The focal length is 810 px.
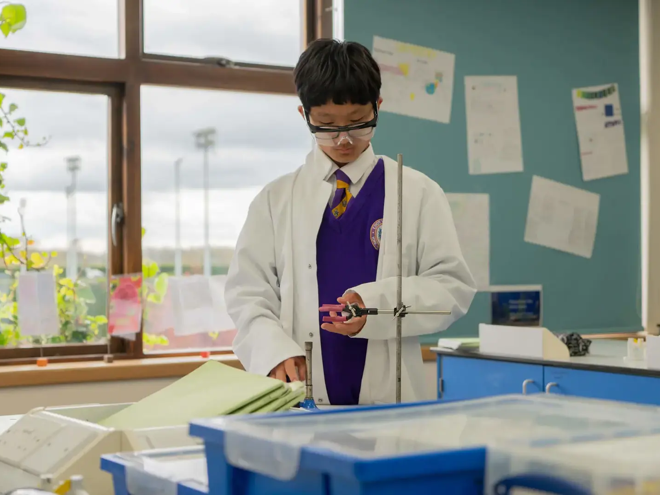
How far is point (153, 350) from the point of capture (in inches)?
122

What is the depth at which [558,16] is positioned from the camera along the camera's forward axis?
3808 mm

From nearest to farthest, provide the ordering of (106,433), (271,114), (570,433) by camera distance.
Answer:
(570,433)
(106,433)
(271,114)

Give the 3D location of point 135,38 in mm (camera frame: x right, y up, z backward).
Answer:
(-732, 786, -3049)

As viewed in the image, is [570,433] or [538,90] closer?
[570,433]

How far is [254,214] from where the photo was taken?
1.62 m

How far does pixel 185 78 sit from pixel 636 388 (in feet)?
6.43

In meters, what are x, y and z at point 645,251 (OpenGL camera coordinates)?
(1.53, -0.02, -3.94)

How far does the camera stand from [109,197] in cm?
308

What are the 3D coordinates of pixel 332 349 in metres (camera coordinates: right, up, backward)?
(0.00, -0.20, -1.56)

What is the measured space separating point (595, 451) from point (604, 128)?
11.8 ft

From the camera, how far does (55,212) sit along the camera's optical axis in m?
2.98

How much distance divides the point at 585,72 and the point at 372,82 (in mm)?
2640

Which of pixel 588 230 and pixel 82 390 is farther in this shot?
pixel 588 230

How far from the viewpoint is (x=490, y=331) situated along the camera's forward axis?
277cm

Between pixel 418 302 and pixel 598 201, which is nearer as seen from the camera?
pixel 418 302

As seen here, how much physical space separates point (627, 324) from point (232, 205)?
6.65 ft

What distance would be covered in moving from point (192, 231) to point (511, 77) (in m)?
1.62

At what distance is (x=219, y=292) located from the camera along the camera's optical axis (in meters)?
3.20

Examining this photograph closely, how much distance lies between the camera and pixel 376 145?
3.38 m

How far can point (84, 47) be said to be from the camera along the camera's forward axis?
119 inches

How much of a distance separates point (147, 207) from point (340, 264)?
1.71m

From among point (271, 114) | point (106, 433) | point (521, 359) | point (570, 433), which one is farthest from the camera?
point (271, 114)
